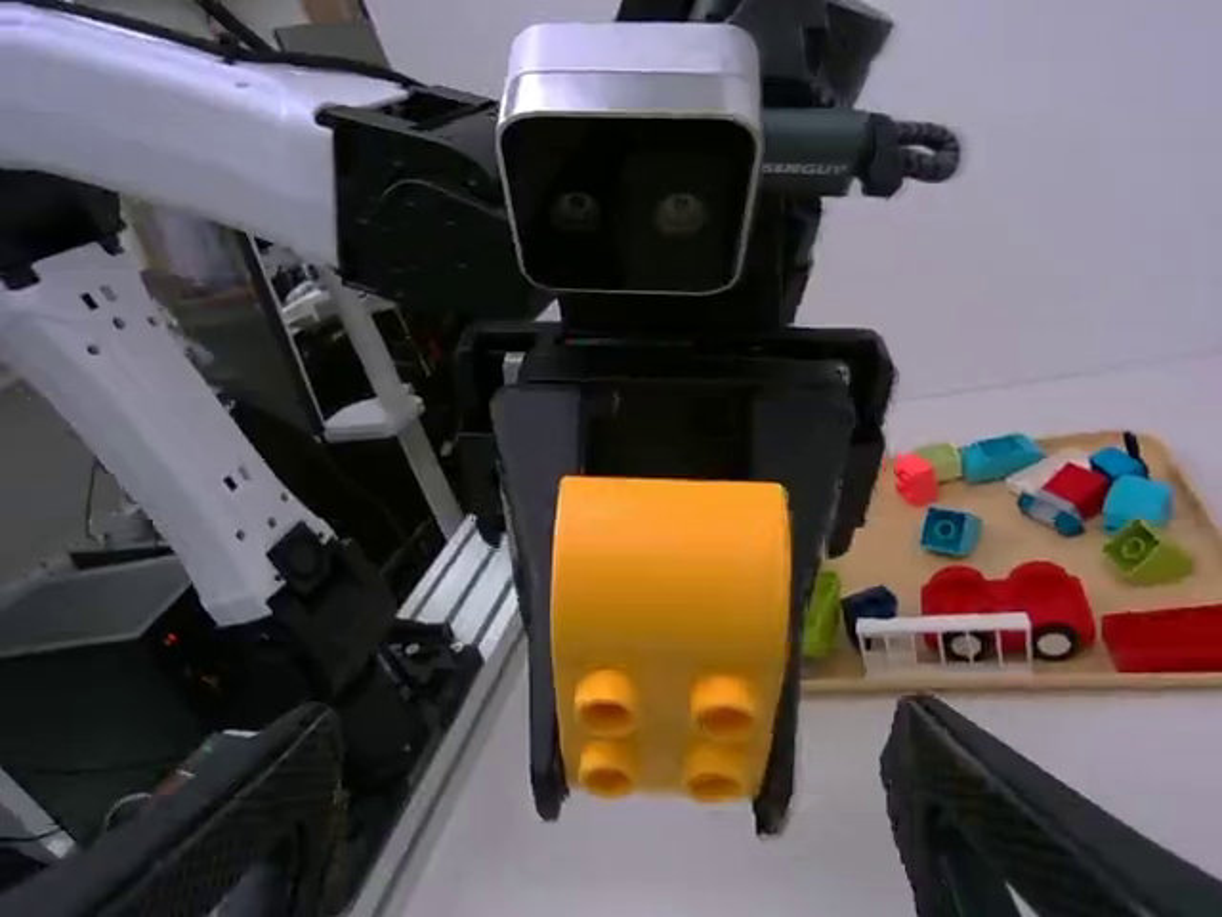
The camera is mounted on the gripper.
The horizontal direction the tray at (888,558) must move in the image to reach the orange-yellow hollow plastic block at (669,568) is left.
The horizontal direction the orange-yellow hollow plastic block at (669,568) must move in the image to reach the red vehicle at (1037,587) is right.
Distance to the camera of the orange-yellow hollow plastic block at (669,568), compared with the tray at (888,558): closer.
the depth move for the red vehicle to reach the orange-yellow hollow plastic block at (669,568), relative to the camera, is closer
